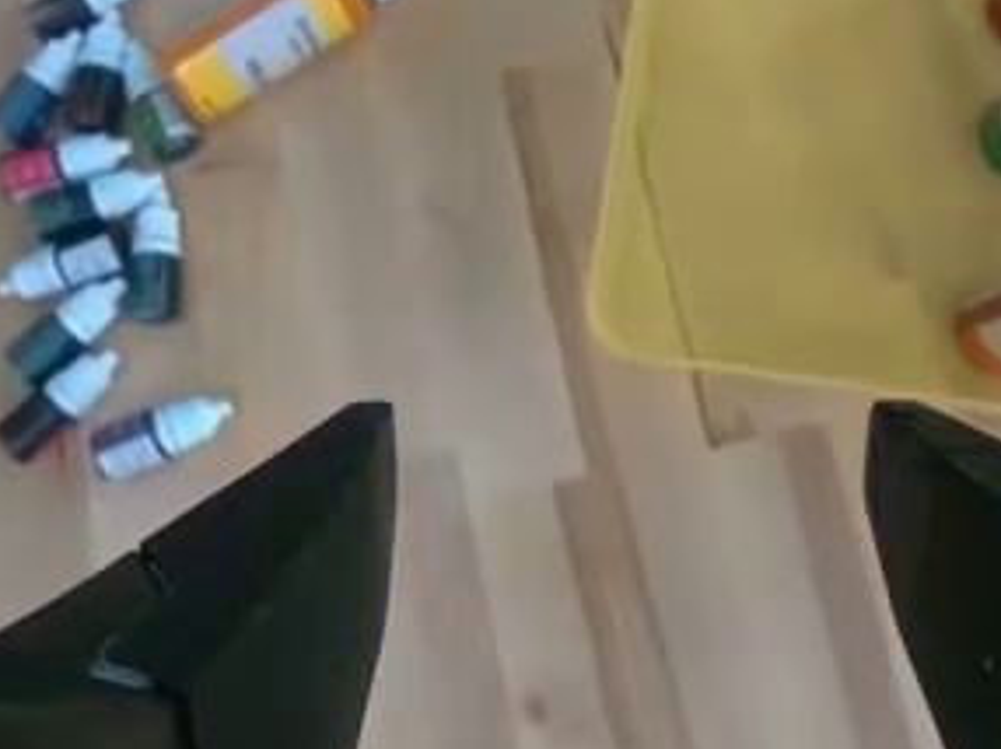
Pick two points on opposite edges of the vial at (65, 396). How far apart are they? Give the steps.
Real size ≈ 4.8 cm
Opposite edges: (3, 449), (113, 357)
Size in the image = √((113 - 3)² + (449 - 357)²) = 143 px
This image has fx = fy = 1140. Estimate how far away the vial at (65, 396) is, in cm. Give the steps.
Depth = focal length × real size / size in the image = 1140 × 4.8 / 143 = 38.3 cm
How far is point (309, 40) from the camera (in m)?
0.42
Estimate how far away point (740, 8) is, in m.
0.44
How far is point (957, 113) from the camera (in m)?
0.43
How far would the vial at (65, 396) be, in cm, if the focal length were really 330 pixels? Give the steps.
Depth = focal length × real size / size in the image = 330 × 4.8 / 143 = 11.1 cm
